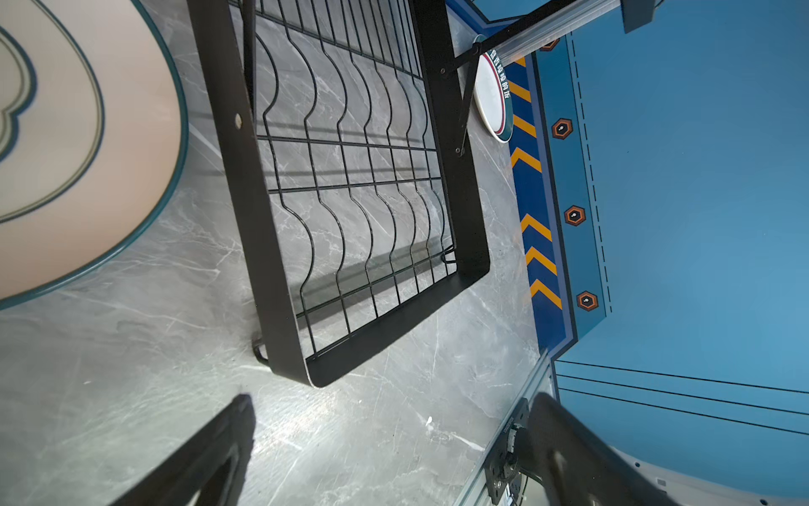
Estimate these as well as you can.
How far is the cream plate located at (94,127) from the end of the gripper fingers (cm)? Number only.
22

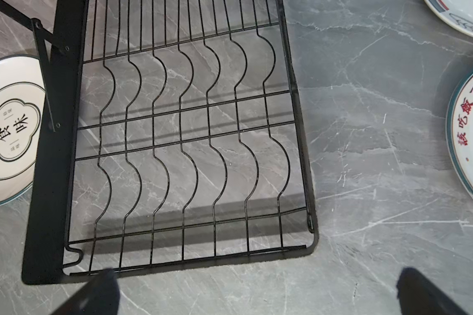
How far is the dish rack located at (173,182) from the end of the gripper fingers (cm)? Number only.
28

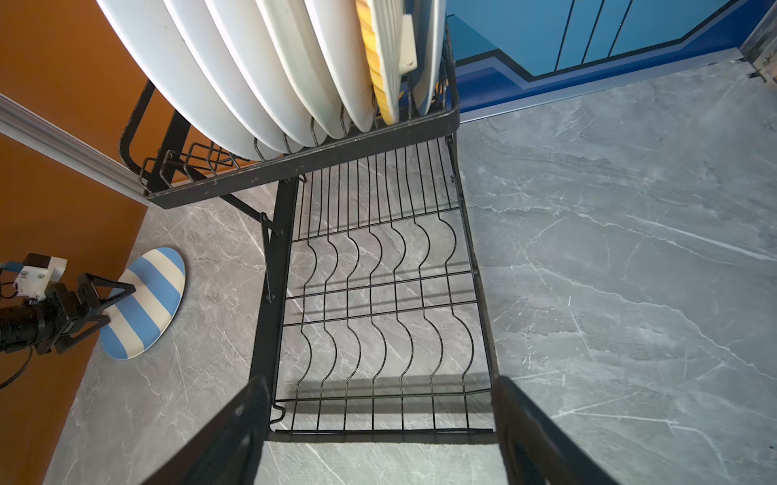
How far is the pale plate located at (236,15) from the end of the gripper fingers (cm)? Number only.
17

